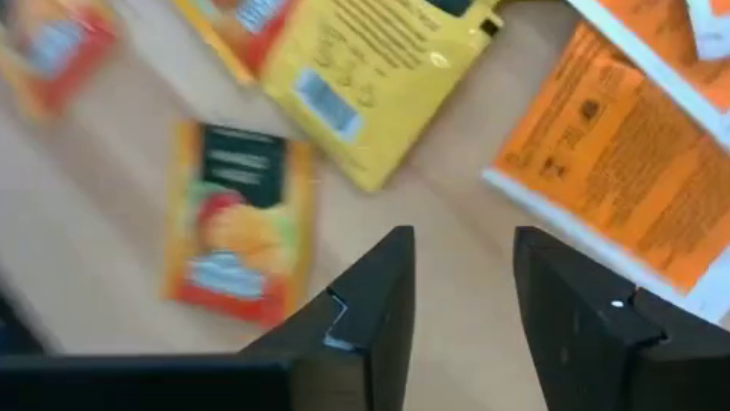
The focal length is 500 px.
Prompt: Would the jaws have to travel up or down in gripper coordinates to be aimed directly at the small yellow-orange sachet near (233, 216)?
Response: down

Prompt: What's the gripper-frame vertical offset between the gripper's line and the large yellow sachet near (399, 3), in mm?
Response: up by 50

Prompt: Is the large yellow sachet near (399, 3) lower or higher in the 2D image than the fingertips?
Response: higher

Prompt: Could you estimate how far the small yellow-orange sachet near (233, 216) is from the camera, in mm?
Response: 195

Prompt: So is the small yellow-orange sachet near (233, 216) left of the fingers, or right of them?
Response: left

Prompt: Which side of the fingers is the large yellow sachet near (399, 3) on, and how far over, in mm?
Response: left by 20

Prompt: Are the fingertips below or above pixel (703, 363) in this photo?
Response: above

